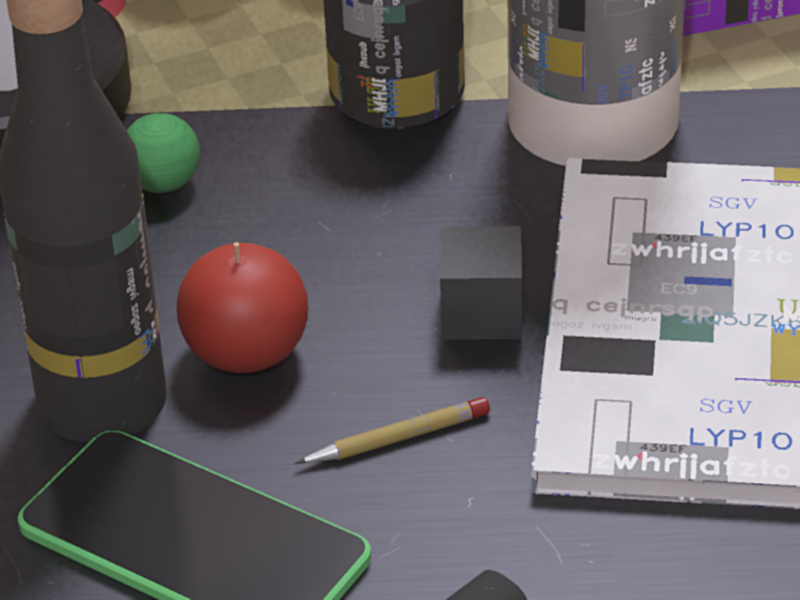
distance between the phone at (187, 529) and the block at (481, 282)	0.18 meters
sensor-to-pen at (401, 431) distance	1.19 meters
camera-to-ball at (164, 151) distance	1.31 meters
